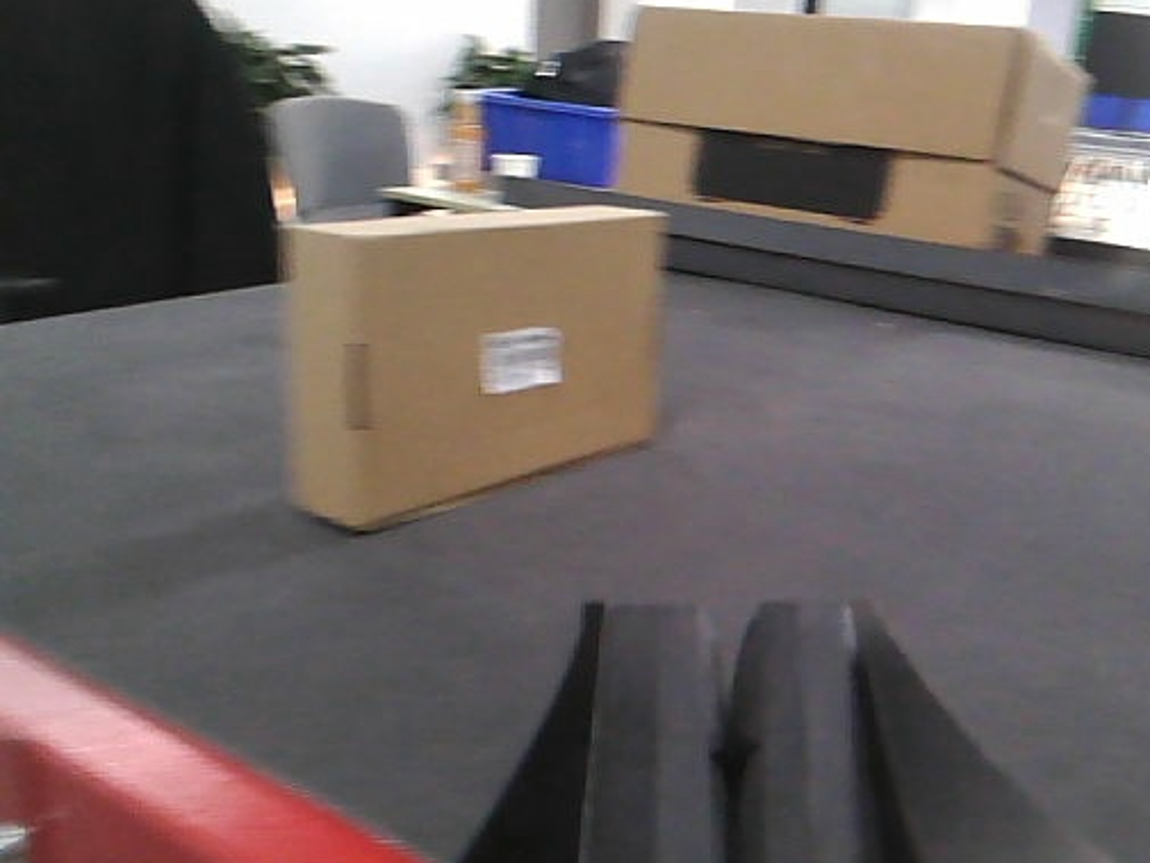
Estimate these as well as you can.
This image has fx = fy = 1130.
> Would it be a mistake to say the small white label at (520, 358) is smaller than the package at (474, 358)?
No.
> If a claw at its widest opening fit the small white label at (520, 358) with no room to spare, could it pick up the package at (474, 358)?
No.
